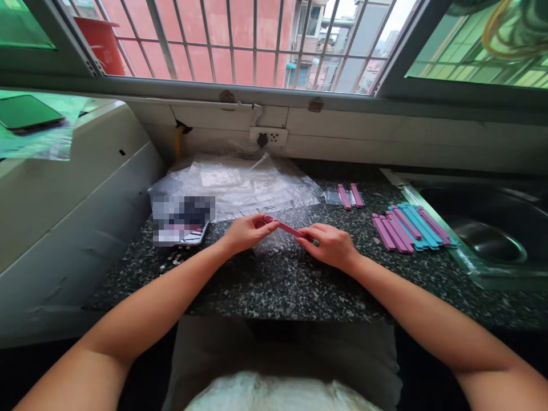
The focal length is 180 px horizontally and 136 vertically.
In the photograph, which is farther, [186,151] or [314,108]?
[186,151]

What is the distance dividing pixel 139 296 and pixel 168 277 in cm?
4.2

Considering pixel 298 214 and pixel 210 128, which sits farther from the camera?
pixel 210 128

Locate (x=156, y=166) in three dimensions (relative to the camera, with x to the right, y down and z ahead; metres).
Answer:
(-0.353, -0.157, 0.527)

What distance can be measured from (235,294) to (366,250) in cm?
28.0

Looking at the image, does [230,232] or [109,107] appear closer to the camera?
[230,232]

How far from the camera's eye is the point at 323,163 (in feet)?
2.17

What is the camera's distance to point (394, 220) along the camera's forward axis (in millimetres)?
443

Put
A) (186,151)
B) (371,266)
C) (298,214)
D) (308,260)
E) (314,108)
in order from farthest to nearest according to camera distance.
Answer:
(186,151)
(314,108)
(298,214)
(308,260)
(371,266)

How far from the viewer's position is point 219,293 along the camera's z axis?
11.48 inches

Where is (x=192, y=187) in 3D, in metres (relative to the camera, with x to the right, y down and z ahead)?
(-0.214, -0.062, 0.461)

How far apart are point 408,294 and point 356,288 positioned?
79mm

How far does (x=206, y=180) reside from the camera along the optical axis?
47.6 centimetres

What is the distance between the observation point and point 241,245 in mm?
289

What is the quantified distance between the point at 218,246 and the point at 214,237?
96 millimetres

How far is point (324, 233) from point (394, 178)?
45.7cm

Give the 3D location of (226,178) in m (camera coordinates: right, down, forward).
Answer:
(-0.131, -0.098, 0.483)

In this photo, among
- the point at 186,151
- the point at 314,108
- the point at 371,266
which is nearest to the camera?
the point at 371,266

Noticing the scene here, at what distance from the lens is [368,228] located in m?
0.43

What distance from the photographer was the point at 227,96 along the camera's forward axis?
1.541 ft

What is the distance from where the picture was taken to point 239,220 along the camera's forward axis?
0.31m

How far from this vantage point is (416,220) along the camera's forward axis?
1.429 feet

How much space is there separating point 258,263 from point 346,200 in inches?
12.53
